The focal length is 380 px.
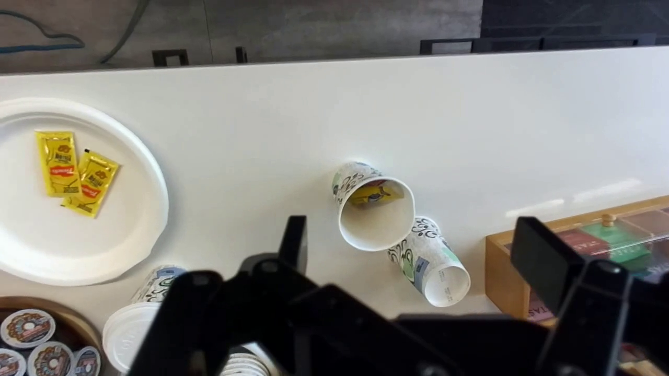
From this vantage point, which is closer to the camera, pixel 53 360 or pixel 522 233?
pixel 522 233

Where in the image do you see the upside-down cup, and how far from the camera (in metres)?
[436, 267], 0.461 metres

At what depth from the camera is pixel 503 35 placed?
4.560 ft

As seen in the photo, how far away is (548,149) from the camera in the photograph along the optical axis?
555 millimetres

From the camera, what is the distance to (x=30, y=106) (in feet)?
1.316

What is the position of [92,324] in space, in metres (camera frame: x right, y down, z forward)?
(-0.329, 0.181, 0.514)

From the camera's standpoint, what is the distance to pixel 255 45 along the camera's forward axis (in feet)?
3.957

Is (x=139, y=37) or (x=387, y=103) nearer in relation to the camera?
(x=387, y=103)

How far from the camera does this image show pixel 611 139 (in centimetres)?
56.8

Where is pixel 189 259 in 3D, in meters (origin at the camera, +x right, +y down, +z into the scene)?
(-0.197, 0.094, 0.512)

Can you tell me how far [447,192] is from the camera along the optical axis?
54.9 centimetres

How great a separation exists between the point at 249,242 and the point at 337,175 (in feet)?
0.502

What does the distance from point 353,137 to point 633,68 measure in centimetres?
41.0

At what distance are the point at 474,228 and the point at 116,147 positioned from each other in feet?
1.613

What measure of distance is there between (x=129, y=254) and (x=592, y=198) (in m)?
0.670

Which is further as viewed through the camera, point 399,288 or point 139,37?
point 139,37

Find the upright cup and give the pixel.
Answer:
(376, 222)

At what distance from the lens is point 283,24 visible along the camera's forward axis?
3.949 feet

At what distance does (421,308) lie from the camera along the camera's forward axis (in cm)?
61.0
